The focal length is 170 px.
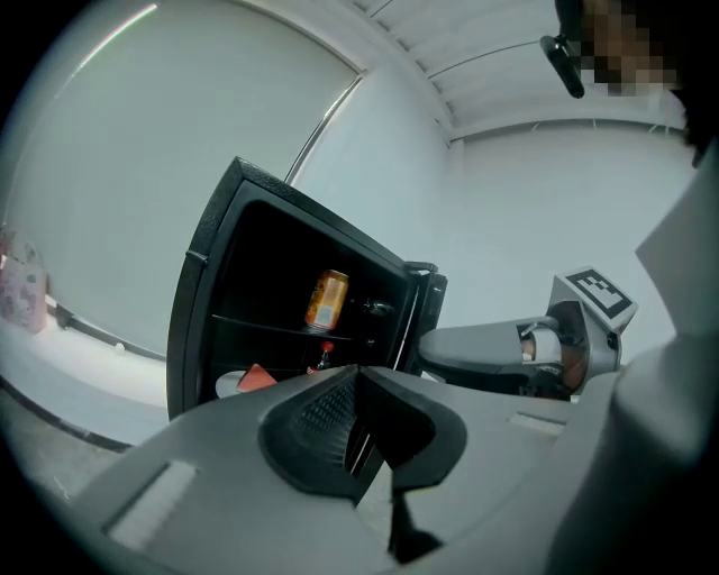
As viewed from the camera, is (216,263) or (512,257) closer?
(216,263)

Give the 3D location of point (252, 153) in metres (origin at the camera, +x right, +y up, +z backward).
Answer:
(-0.454, 0.555, -0.541)

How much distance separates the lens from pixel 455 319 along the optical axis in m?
0.960

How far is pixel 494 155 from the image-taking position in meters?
0.984

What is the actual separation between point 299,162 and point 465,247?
43.74 inches

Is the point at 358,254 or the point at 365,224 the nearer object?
the point at 358,254

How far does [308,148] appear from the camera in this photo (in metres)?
0.684

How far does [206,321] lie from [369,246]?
0.224 meters

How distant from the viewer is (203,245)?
0.122 m

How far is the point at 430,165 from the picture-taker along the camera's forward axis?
1.074 metres

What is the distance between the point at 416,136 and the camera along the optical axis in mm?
951

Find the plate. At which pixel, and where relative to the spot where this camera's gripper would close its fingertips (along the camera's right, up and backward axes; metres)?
(228, 384), offset (-0.288, -0.164, -0.168)

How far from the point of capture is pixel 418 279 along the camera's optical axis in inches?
13.21

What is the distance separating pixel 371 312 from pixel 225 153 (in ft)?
2.698

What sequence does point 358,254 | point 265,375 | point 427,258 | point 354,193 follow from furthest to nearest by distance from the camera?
point 427,258, point 354,193, point 265,375, point 358,254

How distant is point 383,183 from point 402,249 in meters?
0.362

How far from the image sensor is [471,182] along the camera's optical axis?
109.3 cm

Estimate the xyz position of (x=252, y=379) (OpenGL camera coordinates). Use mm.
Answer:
(-229, -205, -299)
